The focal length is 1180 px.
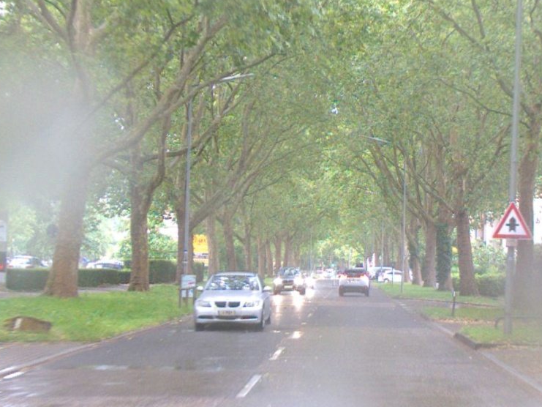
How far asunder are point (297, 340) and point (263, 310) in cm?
591

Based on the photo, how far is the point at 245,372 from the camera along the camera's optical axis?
1730 cm

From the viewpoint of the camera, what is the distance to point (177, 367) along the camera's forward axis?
57.7 feet

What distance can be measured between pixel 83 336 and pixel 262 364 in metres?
6.37

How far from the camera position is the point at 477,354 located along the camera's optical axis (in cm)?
2124

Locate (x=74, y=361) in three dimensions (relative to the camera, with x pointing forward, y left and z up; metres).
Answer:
(19.26, 3.13, -2.43)

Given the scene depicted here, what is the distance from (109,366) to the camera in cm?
1916

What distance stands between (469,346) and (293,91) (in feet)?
134

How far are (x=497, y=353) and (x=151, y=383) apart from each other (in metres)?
7.66

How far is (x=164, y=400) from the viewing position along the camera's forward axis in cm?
1367

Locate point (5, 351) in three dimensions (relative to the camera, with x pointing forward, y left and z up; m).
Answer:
(20.74, 4.54, -2.43)

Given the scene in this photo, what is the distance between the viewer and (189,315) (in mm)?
37753

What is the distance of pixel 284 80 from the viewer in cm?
5945

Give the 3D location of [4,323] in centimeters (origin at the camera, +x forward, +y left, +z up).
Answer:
(2656, 583, -252)

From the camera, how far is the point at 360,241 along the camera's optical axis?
24.2m

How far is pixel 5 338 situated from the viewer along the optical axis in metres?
22.3
